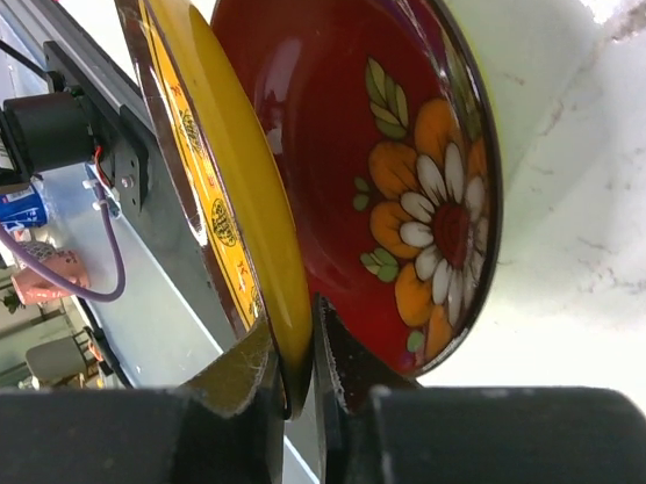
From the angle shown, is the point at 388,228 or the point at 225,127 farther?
the point at 388,228

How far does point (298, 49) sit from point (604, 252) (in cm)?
11.6

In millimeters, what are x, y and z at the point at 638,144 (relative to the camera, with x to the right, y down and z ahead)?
(79, -25, 116)

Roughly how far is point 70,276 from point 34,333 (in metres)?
5.57

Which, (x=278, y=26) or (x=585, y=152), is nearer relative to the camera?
(x=585, y=152)

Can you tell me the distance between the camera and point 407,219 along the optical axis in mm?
146

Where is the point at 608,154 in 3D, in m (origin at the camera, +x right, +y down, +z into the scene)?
(0.075, -0.023, 0.121)

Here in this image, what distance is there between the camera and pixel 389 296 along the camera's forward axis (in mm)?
162

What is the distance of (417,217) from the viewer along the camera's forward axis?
14.1cm

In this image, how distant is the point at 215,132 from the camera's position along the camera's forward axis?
0.313ft

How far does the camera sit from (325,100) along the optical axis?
0.518 ft

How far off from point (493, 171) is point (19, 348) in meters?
6.22

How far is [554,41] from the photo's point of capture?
0.12m

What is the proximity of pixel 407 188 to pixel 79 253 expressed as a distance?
0.65 m

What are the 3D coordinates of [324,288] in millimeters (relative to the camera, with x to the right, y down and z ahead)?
(1, 19, 184)

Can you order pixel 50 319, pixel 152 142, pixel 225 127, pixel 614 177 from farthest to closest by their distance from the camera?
pixel 50 319 → pixel 152 142 → pixel 614 177 → pixel 225 127

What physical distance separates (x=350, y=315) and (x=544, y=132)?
0.301 ft

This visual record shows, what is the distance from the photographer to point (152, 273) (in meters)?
0.43

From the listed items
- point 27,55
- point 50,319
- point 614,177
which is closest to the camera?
point 614,177

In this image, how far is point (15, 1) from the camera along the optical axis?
0.48m

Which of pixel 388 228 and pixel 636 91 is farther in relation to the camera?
pixel 388 228

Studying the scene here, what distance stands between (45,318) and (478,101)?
642.7 cm

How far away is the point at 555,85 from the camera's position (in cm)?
12.5
